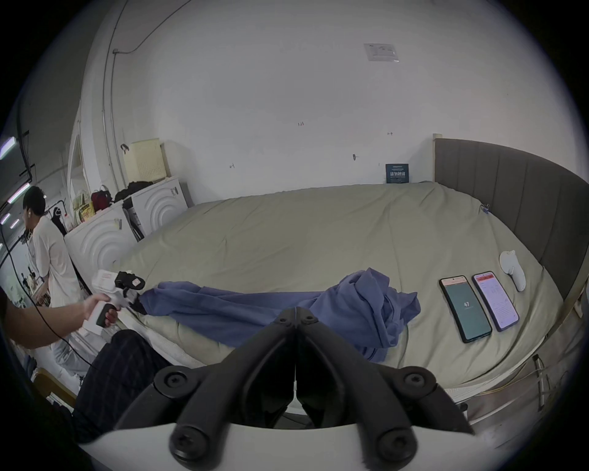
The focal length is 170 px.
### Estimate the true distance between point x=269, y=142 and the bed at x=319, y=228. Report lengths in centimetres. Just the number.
93.2

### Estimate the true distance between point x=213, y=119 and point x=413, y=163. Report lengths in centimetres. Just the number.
161.6

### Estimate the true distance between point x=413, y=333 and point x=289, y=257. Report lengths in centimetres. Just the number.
36.3

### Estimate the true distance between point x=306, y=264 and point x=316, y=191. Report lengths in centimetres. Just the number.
71.0

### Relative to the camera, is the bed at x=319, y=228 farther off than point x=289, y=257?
yes

